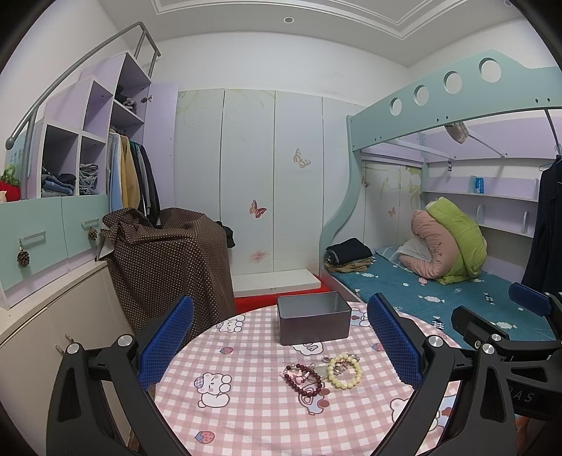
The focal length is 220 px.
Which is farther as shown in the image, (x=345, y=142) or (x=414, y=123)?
(x=345, y=142)

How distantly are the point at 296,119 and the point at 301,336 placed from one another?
1625 mm

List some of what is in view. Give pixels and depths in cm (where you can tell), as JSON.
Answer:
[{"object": "brown dotted cover", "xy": [168, 267], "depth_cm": 80.5}, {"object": "cream bead bracelet", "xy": [345, 370]}, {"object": "dark red bead bracelet", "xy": [304, 380]}]

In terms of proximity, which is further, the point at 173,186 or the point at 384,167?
the point at 384,167

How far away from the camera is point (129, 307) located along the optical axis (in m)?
0.809

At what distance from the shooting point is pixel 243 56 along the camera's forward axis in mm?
1372

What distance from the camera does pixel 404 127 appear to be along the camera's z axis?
1.006 m

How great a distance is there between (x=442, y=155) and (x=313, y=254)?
4.840ft

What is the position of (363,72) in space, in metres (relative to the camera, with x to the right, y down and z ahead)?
(0.817, -1.635, 1.613)

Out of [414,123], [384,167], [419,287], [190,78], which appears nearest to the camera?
[414,123]

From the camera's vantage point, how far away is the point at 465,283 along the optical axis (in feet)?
3.629

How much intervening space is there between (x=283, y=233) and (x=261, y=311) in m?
1.192

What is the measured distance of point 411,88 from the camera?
2.773ft

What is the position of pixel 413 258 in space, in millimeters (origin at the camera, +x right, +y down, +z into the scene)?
(1002, 181, 1445)

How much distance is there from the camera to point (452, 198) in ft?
4.947

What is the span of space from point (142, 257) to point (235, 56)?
172.9cm

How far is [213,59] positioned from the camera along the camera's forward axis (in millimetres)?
1321

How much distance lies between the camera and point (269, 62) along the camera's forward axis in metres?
1.434
